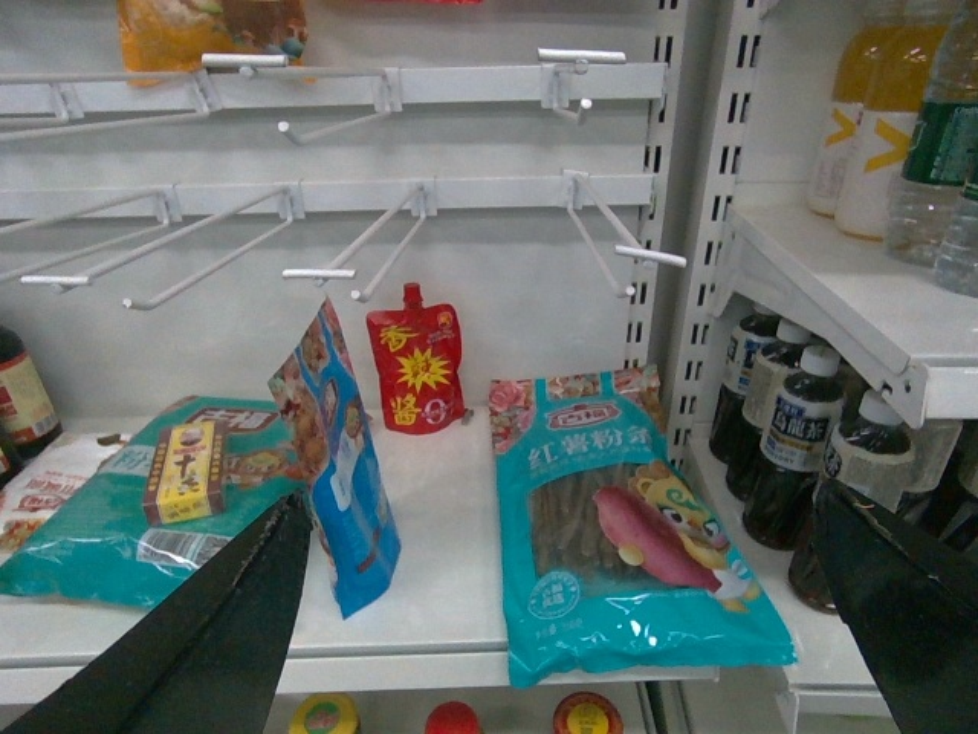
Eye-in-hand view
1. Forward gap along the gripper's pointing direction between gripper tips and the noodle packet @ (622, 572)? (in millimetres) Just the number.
253
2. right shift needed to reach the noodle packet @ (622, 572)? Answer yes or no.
yes
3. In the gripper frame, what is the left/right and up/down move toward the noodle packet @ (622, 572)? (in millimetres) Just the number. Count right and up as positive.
(86, -291)
